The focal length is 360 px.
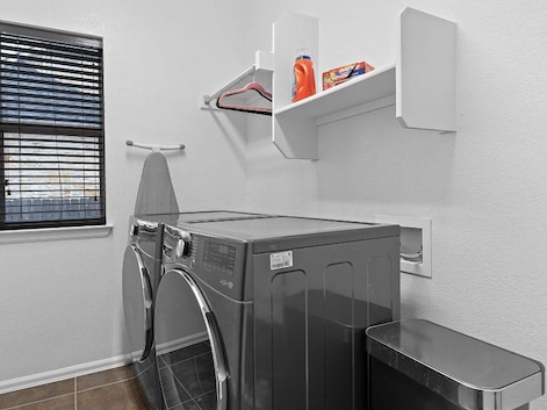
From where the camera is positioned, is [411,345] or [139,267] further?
[139,267]

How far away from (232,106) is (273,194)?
598 mm

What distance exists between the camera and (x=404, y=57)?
3.60 ft

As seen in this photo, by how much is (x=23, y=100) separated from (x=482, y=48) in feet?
7.17

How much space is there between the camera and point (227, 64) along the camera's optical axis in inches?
99.4

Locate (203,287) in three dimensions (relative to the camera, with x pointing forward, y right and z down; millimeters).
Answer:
(1050, -208, 243)

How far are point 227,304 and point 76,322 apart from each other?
1.61 metres

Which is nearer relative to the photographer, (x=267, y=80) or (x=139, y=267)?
(x=139, y=267)

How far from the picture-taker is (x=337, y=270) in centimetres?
107

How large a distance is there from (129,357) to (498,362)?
1928 millimetres

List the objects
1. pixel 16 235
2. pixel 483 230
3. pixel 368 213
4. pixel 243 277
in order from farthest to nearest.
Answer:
pixel 16 235 > pixel 368 213 > pixel 483 230 > pixel 243 277

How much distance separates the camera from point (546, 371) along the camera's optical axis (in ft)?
3.38

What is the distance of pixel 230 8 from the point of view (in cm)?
252

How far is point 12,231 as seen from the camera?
1.86 m

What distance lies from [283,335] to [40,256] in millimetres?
1691

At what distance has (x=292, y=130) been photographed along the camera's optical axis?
5.75 ft

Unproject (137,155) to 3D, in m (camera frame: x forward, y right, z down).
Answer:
(2.20, -0.86, -0.32)

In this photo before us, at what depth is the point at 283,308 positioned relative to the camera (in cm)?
96

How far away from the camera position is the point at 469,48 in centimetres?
118

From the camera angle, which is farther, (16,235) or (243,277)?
(16,235)

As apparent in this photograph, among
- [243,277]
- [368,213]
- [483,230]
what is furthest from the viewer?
[368,213]

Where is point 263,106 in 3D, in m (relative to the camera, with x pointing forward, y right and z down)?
(2.32, -0.08, -0.64)

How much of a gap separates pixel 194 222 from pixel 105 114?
1122mm
